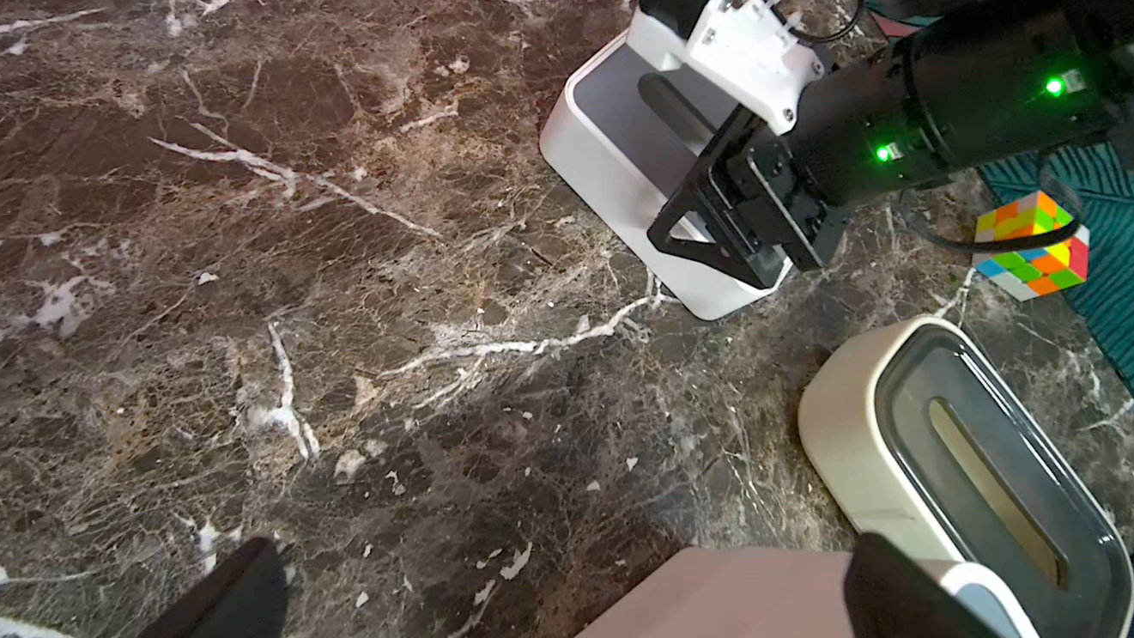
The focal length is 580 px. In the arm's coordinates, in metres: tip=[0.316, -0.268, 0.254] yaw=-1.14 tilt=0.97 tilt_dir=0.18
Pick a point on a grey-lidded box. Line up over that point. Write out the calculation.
Grey-lidded box: pixel (606, 137)
Spot straight below the gripper: (405, 551)
Offset right in the image ≈ 0.091 m
Offset up in the image ≈ 0.214 m
Image right, in the arm's axes = (cos(yaw), sin(yaw)) = (cos(-1.14), sin(-1.14)) = (0.418, -0.909)
Image up, in the arm's axes = (-sin(yaw), cos(yaw)) = (0.909, 0.418)
Move = offset right × image right + offset up × image up = 0.091 × (0.418, -0.909) + 0.214 × (0.909, 0.418) = (0.233, 0.007) m
Goal = tip + move = (0.316, -0.268) + (0.233, 0.007) = (0.549, -0.261) m
Length of the move = √(0.233² + 0.007²) = 0.233 m
Lined up already (within 0.02 m)? 0.233 ≥ 0.02, so no
